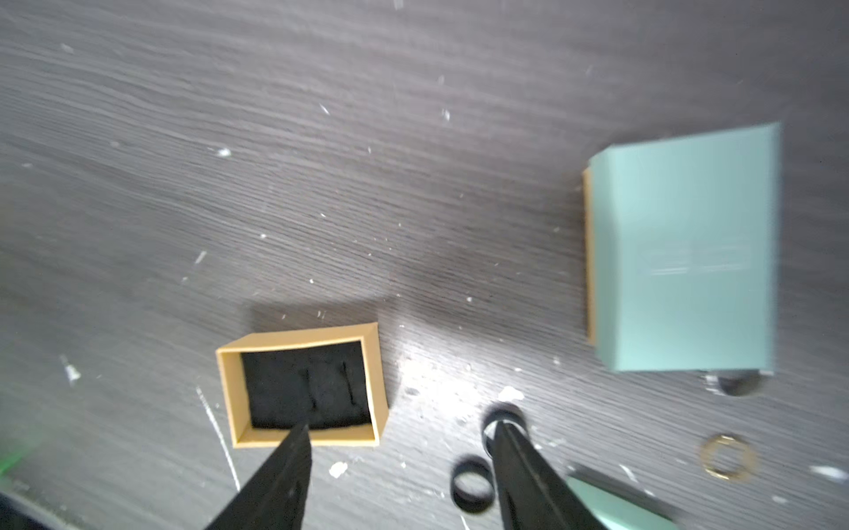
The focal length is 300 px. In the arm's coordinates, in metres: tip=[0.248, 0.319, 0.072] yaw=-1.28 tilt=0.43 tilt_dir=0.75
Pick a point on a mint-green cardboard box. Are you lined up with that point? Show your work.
Mint-green cardboard box: at (679, 197)
Spot straight below the gripper: (436, 362)
Error right in the image ≈ 0.088 m
Error up in the image ≈ 0.073 m
Image right, in the arm's axes = (cos(yaw), sin(yaw)) = (cos(-1.28), sin(-1.28)) = (0.287, -0.958)
Image up, in the arm's axes = (-sin(yaw), cos(yaw)) = (0.958, 0.287)
Move = error right × image right + error up × image up = 0.088 × (0.287, -0.958) + 0.073 × (0.958, 0.287) = (0.095, -0.063) m
New position = tip + move = (0.248, 0.319) + (0.095, -0.063) = (0.343, 0.256) m
Distance to move = √(0.095² + (-0.063)²) = 0.114 m
Lined up (within 0.02 m)? 0.114 ≥ 0.02, so no
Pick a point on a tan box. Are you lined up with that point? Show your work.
Tan box: at (361, 435)
Spot straight below the gripper: (436, 362)
Error right in the image ≈ -0.033 m
Error up in the image ≈ -0.028 m
Image right, in the arm's axes = (cos(yaw), sin(yaw)) = (cos(-1.28), sin(-1.28)) = (0.287, -0.958)
Image up, in the arm's axes = (-sin(yaw), cos(yaw)) = (0.958, 0.287)
Move = error right × image right + error up × image up = -0.033 × (0.287, -0.958) + (-0.028) × (0.958, 0.287) = (-0.036, 0.024) m
New position = tip + move = (0.248, 0.319) + (-0.036, 0.024) = (0.212, 0.343) m
Distance to move = √((-0.036)² + 0.024²) = 0.043 m
Lined up (within 0.02 m)? 0.043 ≥ 0.02, so no
